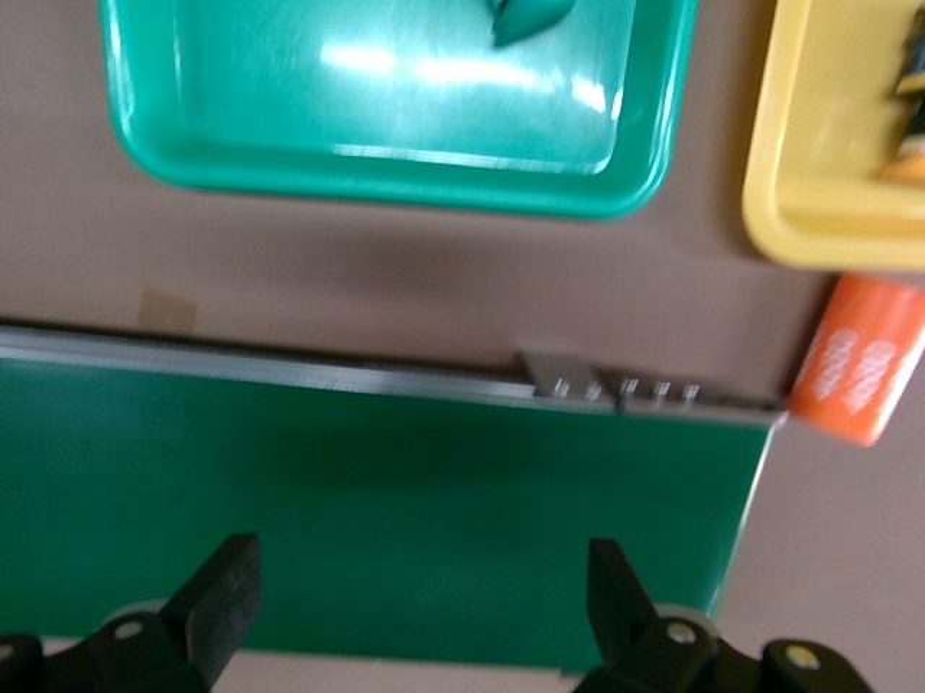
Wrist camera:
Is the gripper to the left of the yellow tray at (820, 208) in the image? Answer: yes
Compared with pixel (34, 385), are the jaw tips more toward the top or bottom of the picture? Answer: bottom
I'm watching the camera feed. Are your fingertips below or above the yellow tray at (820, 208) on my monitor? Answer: below
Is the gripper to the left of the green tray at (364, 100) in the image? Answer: no
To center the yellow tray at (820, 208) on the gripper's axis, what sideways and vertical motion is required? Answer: right by 19.5 cm, up by 11.7 cm
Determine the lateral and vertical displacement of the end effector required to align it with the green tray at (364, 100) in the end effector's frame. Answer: left by 3.6 cm, up by 16.6 cm
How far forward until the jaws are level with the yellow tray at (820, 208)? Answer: 13.6 cm
